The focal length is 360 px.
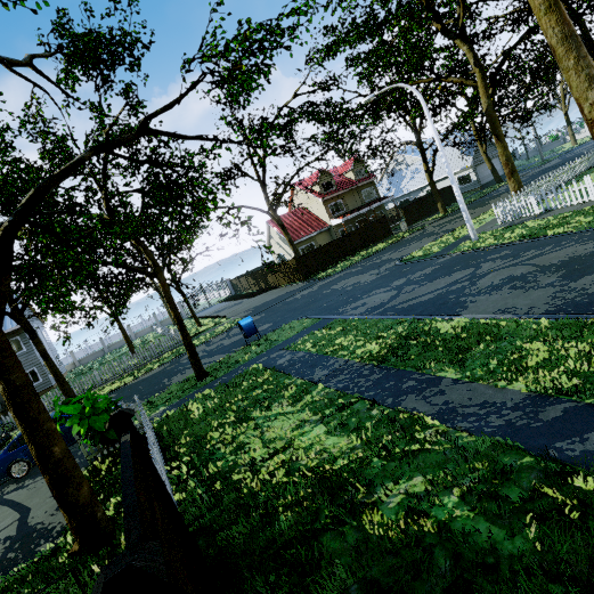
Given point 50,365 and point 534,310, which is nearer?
point 534,310

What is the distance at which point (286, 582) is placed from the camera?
4.35 meters

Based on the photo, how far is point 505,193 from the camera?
104 feet

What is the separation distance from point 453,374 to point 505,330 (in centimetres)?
201

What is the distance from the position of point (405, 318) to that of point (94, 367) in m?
32.6

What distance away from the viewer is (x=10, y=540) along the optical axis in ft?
26.8

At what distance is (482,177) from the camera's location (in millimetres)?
44300

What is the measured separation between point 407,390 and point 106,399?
7.57m

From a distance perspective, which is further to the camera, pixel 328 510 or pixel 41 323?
pixel 41 323

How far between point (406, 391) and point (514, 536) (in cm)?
365

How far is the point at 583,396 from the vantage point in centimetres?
537

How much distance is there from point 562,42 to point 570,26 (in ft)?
1.97

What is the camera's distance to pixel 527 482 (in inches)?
175

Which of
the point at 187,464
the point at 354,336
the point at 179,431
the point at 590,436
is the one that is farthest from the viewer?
the point at 354,336

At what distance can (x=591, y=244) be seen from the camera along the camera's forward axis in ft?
37.5

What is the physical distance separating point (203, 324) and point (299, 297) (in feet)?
37.5

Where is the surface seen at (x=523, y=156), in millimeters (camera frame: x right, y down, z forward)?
(37074, -23087, 60580)

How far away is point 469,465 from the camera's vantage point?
16.2ft

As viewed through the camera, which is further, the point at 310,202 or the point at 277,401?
the point at 310,202

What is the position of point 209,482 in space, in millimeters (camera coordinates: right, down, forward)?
(-1625, 3390, 6739)

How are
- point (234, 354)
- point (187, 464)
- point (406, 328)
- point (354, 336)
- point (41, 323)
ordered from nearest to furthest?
point (187, 464), point (406, 328), point (354, 336), point (234, 354), point (41, 323)

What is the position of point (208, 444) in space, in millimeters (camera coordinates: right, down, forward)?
(-2135, 3482, 8714)

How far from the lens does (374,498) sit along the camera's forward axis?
5.06 metres
